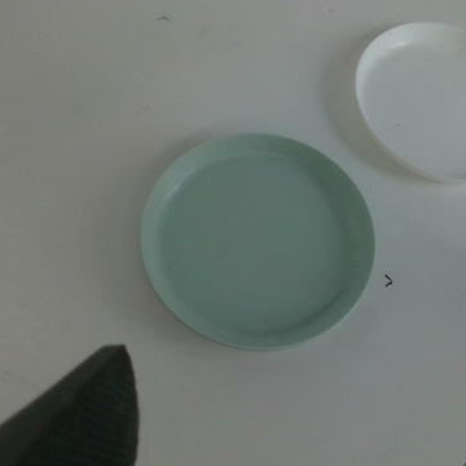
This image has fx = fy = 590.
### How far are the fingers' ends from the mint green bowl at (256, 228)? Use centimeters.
Approx. 38.3 centimeters.

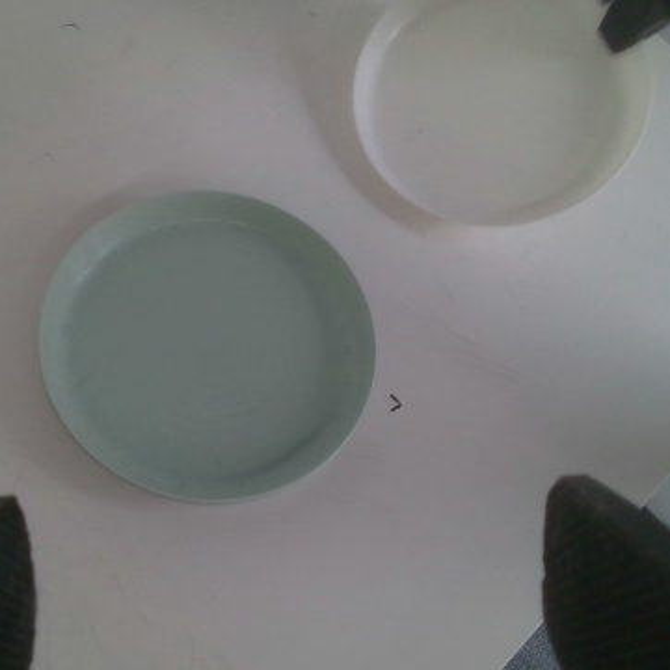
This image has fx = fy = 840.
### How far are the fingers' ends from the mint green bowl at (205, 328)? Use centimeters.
Approx. 38.1 centimeters.

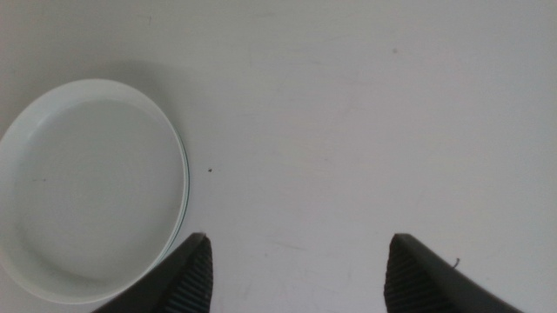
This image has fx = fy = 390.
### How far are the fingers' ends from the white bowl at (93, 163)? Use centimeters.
Approx. 31.4 centimeters.

